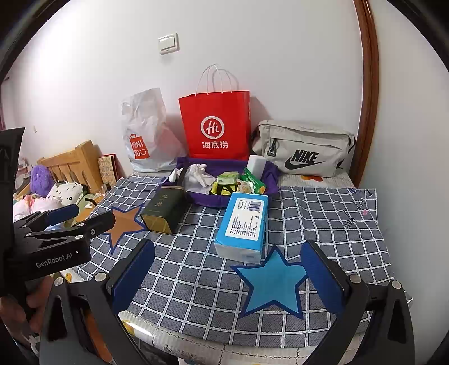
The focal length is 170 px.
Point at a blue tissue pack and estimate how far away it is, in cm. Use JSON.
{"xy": [240, 236], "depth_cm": 32.0}
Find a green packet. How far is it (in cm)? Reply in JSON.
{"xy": [247, 176], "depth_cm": 52.3}
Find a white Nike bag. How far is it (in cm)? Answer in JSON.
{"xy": [304, 148], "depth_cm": 52.2}
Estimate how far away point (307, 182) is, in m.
0.540
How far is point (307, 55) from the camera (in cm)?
43.7
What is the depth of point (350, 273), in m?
0.264
